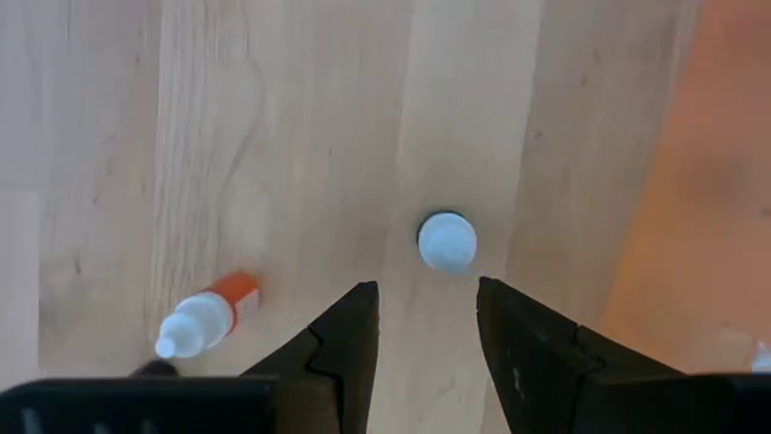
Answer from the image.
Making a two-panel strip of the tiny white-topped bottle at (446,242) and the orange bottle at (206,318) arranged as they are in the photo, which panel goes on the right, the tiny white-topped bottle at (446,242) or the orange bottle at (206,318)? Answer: the tiny white-topped bottle
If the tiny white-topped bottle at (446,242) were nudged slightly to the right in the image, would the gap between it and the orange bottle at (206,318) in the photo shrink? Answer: no
